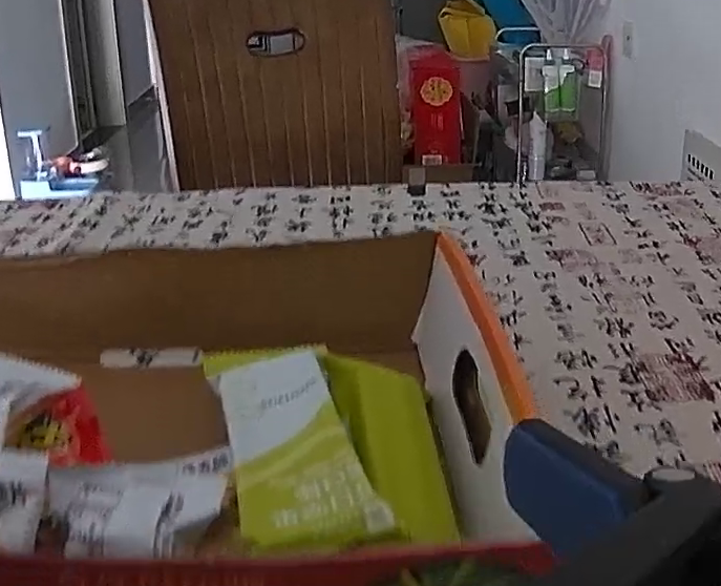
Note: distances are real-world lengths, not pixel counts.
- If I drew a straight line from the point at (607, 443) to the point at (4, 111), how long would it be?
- 279.8 centimetres
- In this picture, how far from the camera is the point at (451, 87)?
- 194.2 centimetres
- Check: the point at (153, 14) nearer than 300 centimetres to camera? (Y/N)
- Y
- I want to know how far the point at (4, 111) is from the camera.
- 264.0 centimetres
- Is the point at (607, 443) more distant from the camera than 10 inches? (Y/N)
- Y
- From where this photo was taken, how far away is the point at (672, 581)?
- 7.7 centimetres
